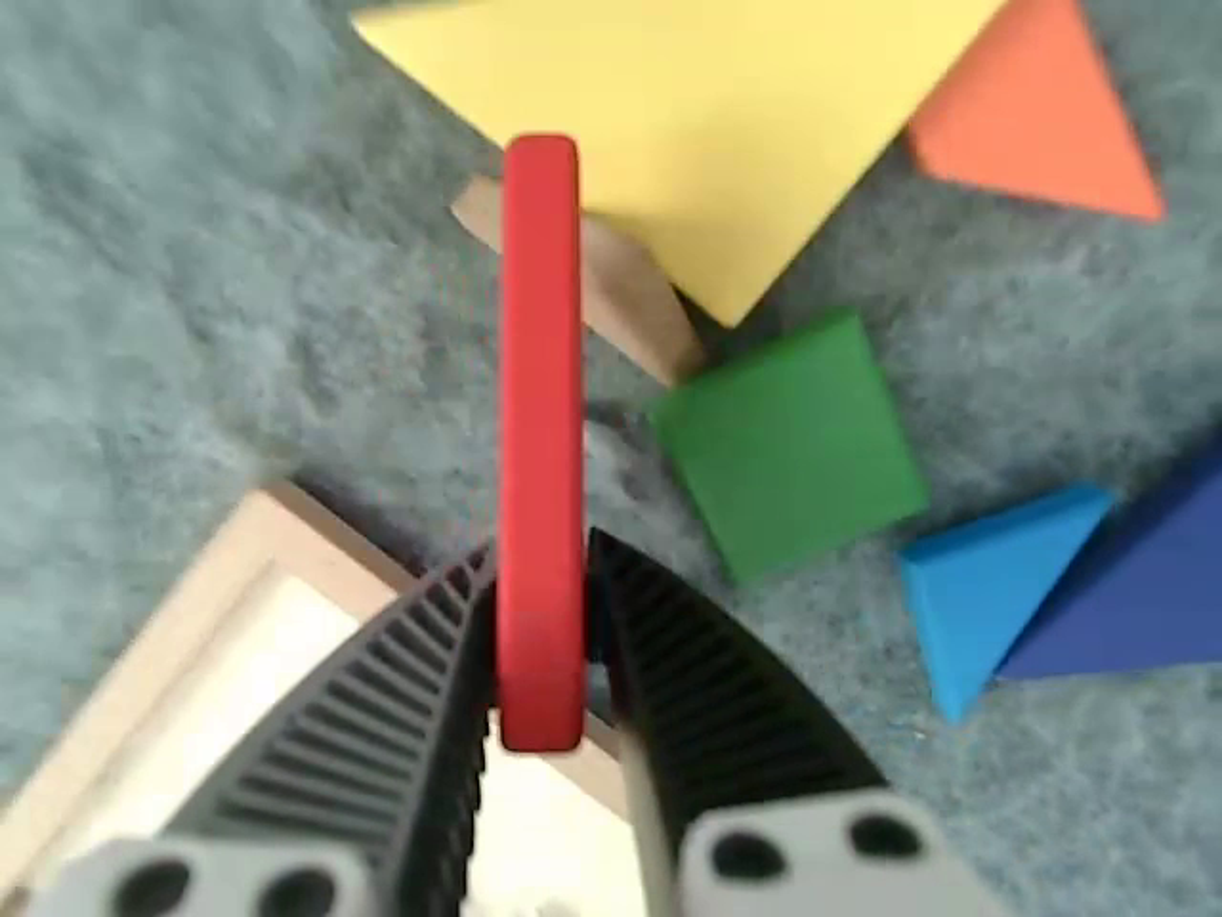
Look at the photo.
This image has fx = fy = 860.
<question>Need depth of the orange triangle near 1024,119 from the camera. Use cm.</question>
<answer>Roughly 12.4cm from the viewpoint.</answer>
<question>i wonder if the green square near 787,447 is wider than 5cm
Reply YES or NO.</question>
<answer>NO</answer>
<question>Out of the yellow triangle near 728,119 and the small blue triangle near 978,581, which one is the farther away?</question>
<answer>It would be the small blue triangle.</answer>
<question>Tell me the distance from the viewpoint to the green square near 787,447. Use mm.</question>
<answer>Maybe 137mm.</answer>
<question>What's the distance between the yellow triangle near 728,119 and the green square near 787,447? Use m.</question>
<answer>Roughly 0.050m.</answer>
